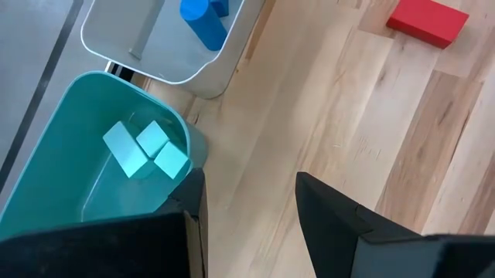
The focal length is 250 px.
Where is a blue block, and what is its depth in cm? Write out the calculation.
Pixel: (138, 166)
Opposite edges: (114, 126), (147, 174)
Apparent size = √((147 - 114)² + (174 - 126)²) = 58 px
Real size ≈ 6.5 cm
Depth = focal length × real size / apparent size = 250 × 6.5 / 58 = 28.0 cm
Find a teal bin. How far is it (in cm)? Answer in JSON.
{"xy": [74, 188], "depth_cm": 29.1}
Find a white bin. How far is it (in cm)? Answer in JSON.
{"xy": [178, 61], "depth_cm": 30.0}
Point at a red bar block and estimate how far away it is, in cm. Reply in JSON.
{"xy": [428, 20], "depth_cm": 23.1}
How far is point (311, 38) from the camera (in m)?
0.27
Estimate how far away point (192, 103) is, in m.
0.29
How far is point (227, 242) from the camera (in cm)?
26.5
